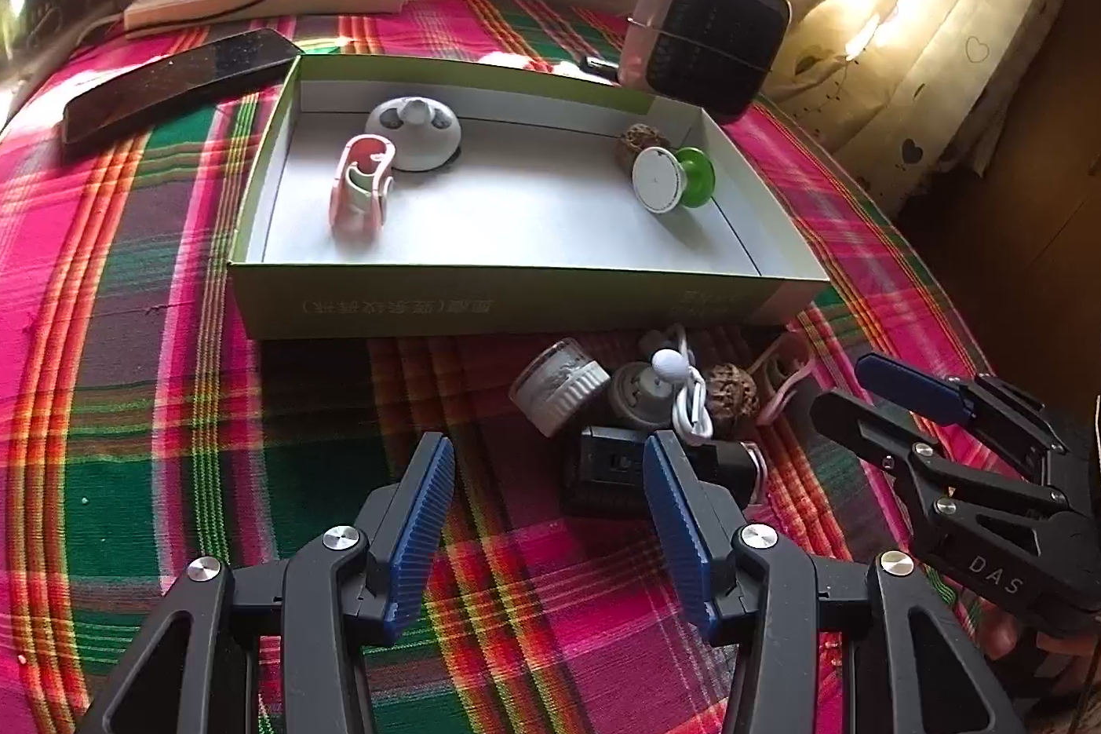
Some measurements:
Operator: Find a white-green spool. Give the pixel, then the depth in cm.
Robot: (674, 177), 22 cm
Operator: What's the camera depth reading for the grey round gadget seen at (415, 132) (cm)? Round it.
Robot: 20
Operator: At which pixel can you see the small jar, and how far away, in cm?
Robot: (559, 387), 13 cm
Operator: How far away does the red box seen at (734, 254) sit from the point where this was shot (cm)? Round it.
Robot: no red box in this image
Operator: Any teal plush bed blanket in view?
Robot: no
